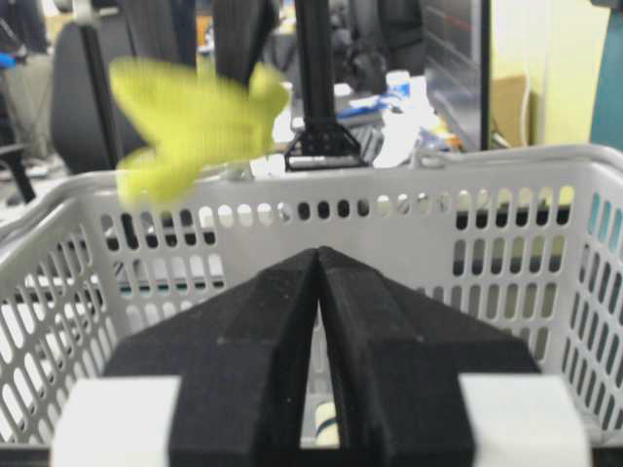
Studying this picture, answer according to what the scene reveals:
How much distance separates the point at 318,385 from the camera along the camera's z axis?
0.48m

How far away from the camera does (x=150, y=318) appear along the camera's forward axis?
18.66 inches

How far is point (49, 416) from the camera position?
14.86 inches

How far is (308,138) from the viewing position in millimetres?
733

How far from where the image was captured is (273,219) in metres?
0.45

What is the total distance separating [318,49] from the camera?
71.2cm

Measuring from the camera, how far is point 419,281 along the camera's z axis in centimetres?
45.7

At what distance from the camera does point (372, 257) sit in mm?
454

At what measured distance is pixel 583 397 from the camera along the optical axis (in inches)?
16.65
